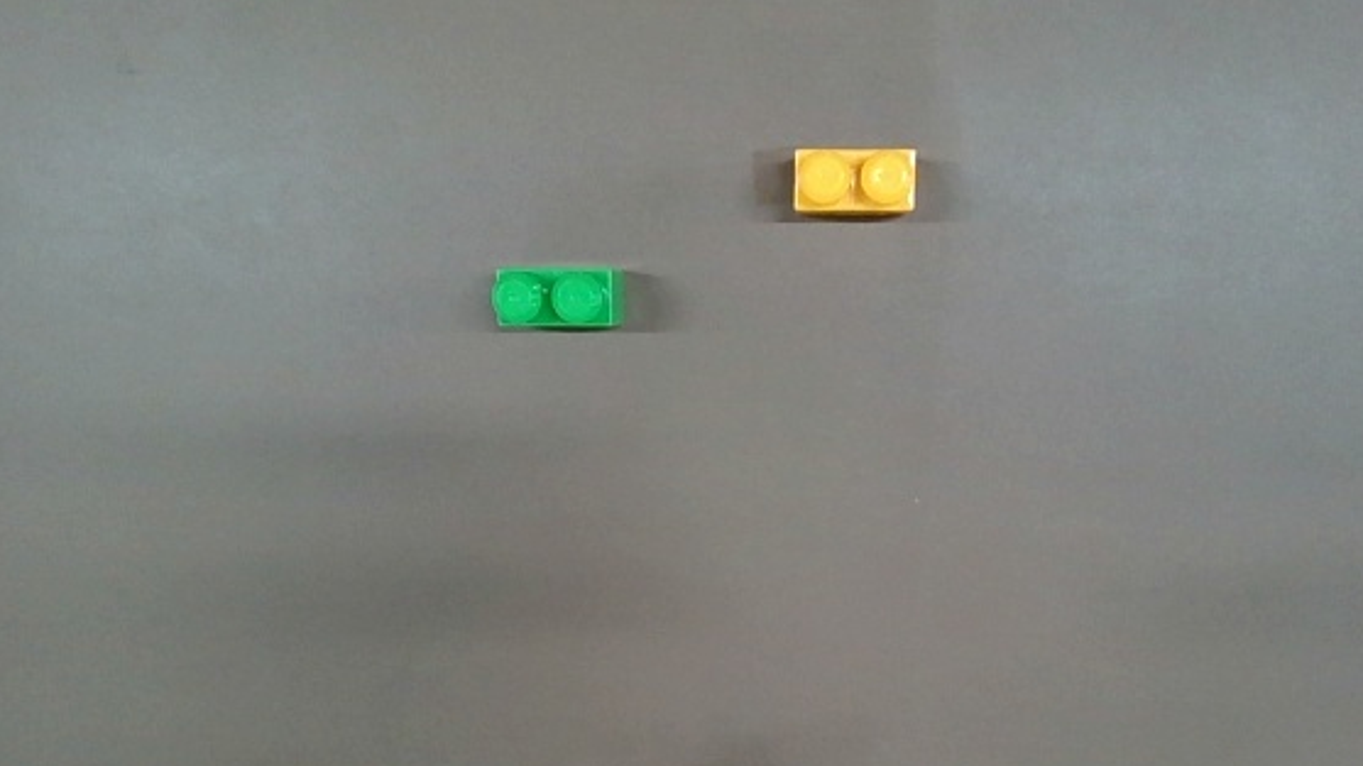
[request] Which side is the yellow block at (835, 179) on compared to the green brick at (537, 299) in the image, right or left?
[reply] right
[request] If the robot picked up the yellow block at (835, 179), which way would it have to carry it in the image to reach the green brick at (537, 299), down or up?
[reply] down
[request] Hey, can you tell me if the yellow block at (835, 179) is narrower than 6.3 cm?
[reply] Yes.
